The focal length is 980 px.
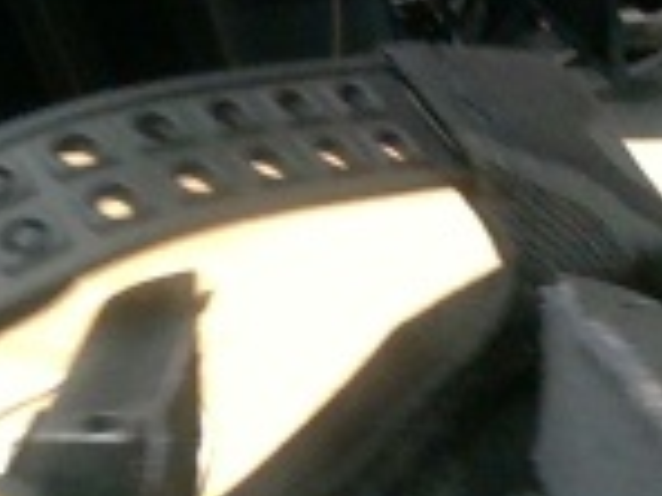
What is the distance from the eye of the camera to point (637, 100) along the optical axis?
1850 mm

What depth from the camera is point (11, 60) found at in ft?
5.01

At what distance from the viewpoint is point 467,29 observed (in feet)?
6.48

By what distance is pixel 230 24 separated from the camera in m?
1.65

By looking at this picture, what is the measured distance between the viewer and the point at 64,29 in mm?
1517
